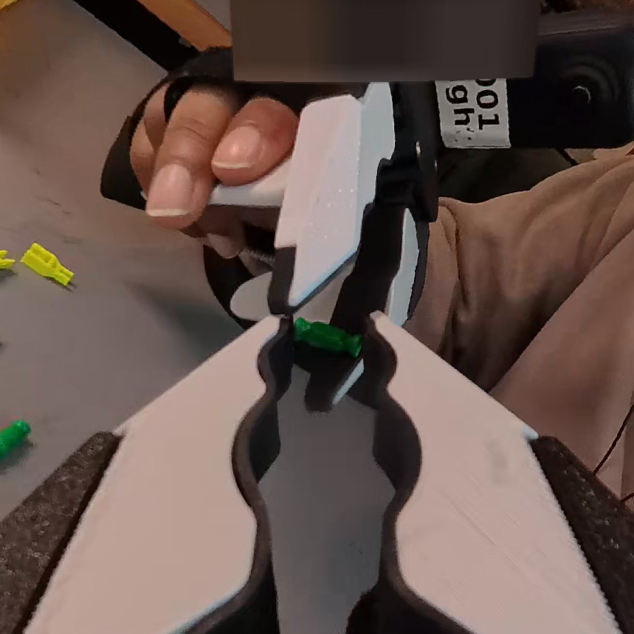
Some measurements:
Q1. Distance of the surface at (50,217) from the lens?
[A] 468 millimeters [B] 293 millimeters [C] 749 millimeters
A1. [B] 293 millimeters

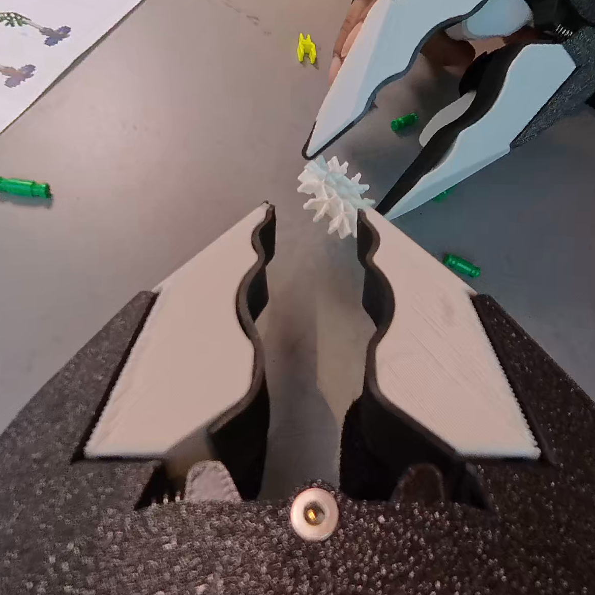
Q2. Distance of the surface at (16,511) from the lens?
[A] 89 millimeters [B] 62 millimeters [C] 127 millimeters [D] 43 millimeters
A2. [B] 62 millimeters

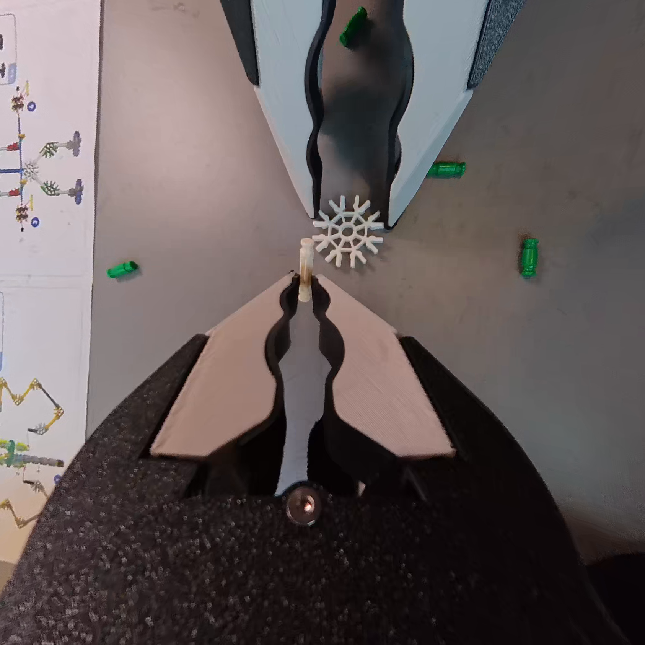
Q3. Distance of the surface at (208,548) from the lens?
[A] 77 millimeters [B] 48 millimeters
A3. [B] 48 millimeters

